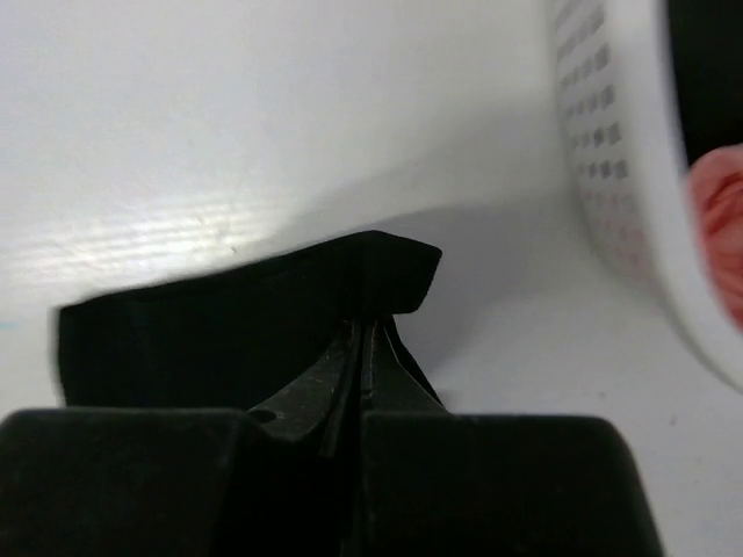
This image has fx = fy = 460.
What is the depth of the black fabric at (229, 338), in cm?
19.0
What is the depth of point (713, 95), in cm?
15.5
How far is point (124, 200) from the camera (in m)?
0.178
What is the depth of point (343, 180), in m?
0.184
